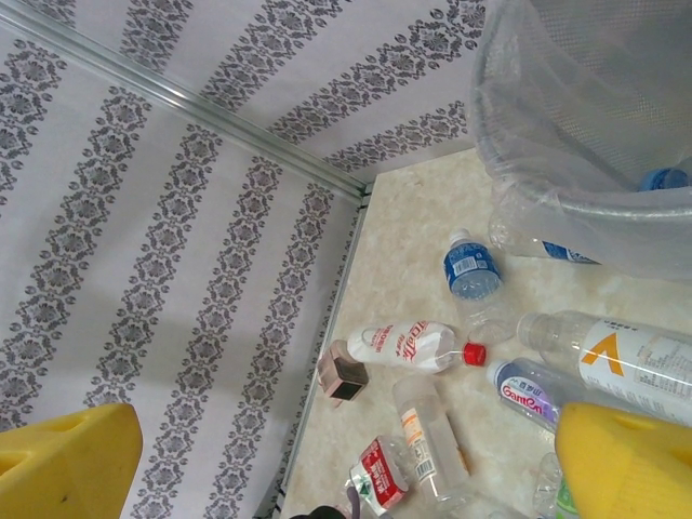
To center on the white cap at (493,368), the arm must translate right.
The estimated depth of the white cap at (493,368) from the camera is 473 mm.
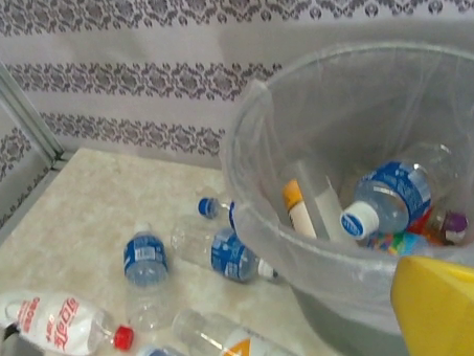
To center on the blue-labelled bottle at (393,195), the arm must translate right.
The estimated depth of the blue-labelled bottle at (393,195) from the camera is 403 mm.
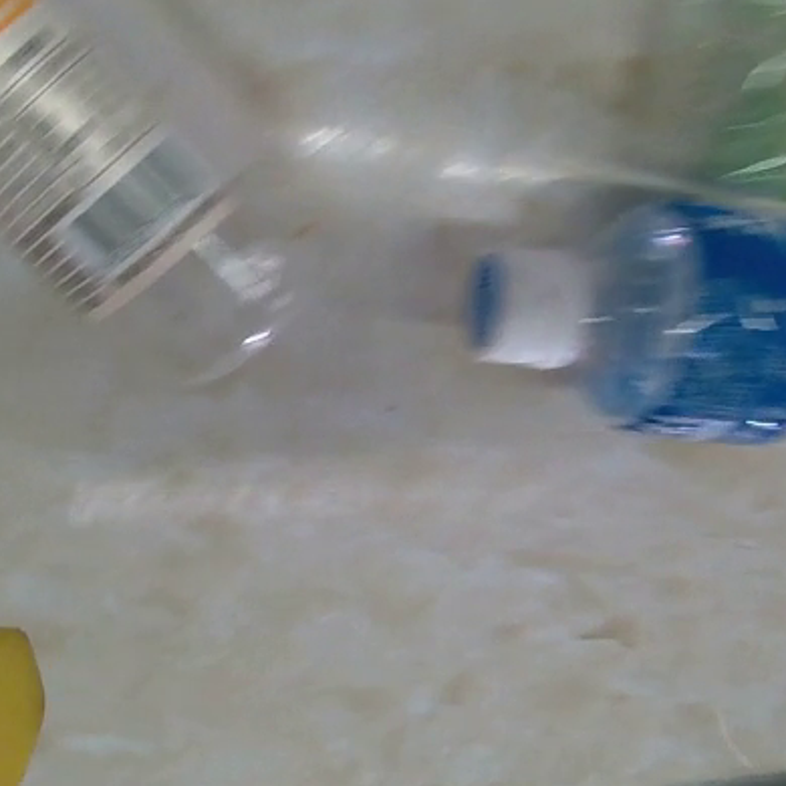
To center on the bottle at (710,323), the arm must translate right.
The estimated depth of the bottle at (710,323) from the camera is 190 mm.
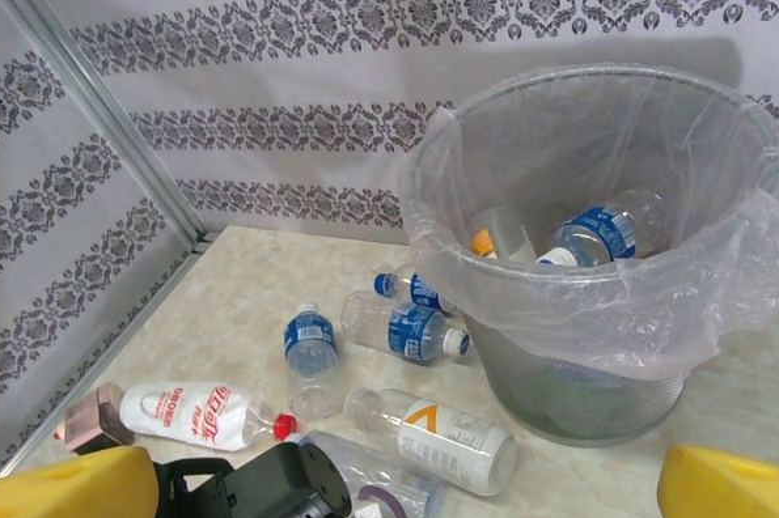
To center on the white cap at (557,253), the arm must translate right.
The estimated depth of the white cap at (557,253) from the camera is 444 mm.
